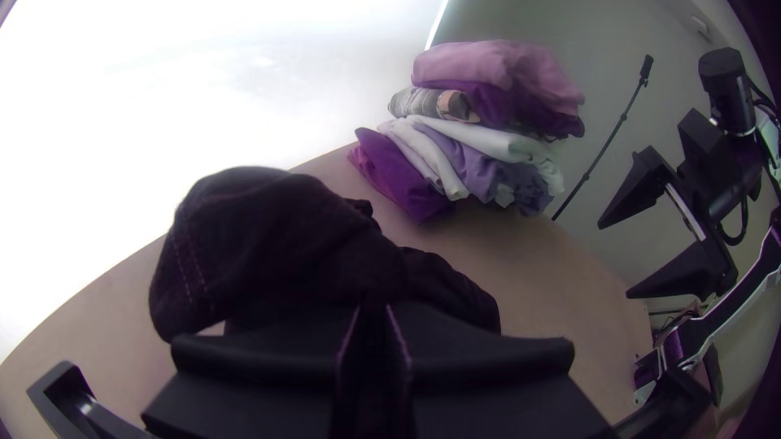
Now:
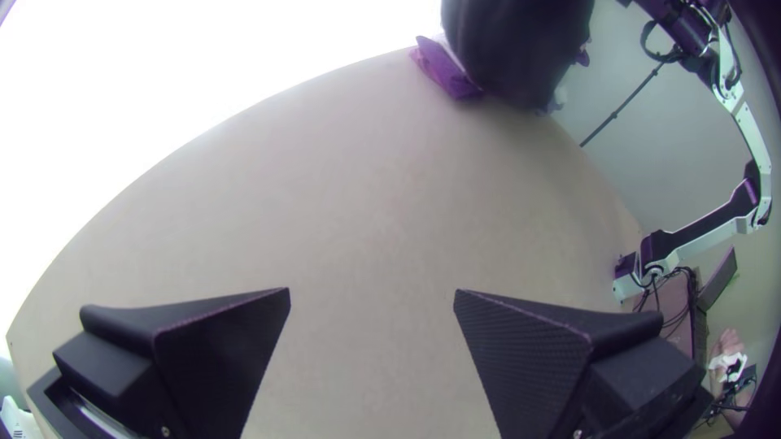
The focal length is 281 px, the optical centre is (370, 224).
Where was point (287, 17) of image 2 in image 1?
[185, 114]
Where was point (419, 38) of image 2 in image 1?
[360, 132]
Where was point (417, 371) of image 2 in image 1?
out of view
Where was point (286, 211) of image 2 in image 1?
out of view
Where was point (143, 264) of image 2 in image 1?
out of view
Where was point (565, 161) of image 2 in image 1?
[563, 267]
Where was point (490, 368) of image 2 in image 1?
on the gripper
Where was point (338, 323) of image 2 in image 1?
out of view
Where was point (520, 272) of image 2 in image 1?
out of view
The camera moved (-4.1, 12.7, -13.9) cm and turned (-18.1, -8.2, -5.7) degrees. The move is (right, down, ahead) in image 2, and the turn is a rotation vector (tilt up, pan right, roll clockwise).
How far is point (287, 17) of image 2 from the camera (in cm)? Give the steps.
Match in image 1: (185, 114)
Lens distortion: too large to triangulate
Depth by eye ≈ 42.6 cm
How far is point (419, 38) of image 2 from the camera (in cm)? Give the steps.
Match in image 1: (360, 132)
Lens distortion: too large to triangulate
Depth by eye ≈ 47.5 cm
